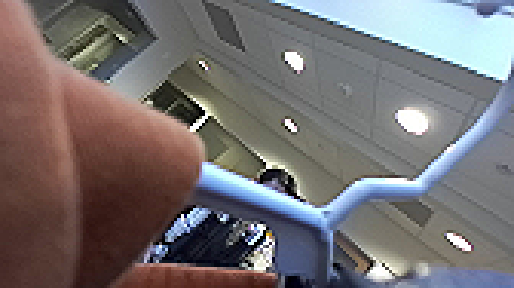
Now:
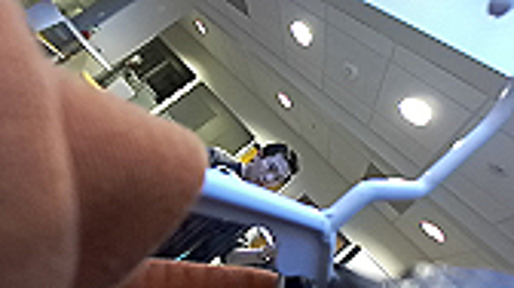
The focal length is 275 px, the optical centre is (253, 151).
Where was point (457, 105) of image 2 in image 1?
[451, 111]
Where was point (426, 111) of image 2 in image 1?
[422, 119]
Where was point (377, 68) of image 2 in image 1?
[369, 85]
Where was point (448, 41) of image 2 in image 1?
[428, 52]
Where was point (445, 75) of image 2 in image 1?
[432, 83]
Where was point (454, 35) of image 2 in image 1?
[433, 46]
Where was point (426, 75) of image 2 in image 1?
[415, 85]
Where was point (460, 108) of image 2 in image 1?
[454, 113]
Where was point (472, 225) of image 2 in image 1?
[494, 229]
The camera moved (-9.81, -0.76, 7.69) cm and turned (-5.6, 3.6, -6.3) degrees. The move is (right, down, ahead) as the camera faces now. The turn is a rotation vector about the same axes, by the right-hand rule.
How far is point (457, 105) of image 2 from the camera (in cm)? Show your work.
Match in image 1: (451, 111)
Lens distortion: small
With the camera's turn undone = (451, 111) rotated by (5.6, -3.6, 6.3) degrees = (433, 106)
Shift in x = 433 − 457 = -24 px
Pixels from centre = 433 − 253 = 180 px
Depth = (focal length × move right − pixels from centre × move ahead) ÷ shift = (275 × (-9.81) − 180 × 7.69) ÷ (-24) = (-2697.75 − 1384.2) ÷ (-24) = -4081.95 ÷ (-24) = 170.1 cm
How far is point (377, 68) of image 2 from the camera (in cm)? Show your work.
Match in image 1: (369, 85)
Lens distortion: small
With the camera's turn undone = (369, 85) rotated by (5.6, -3.6, 6.3) degrees = (360, 70)
Shift in x = 360 − 377 = -17 px
Pixels from centre = 360 − 253 = 107 px
Depth = (focal length × move right − pixels from centre × move ahead) ÷ shift = (275 × (-9.81) − 107 × 7.69) ÷ (-17) = (-2697.75 − 822.83) ÷ (-17) = -3520.58 ÷ (-17) = 207.1 cm
